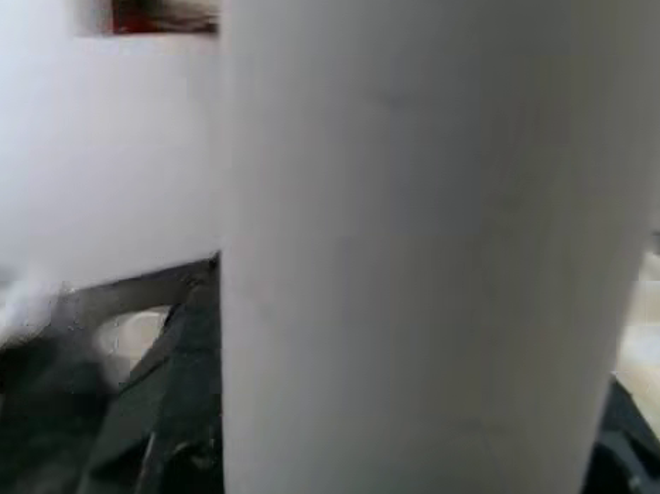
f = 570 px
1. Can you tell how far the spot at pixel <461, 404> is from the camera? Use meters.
0.055
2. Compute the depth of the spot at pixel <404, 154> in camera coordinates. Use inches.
1.8
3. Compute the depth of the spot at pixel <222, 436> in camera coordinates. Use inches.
2.4
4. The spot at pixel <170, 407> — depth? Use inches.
2.6
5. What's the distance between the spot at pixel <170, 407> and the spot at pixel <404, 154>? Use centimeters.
4.0
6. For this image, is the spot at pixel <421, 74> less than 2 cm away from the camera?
no
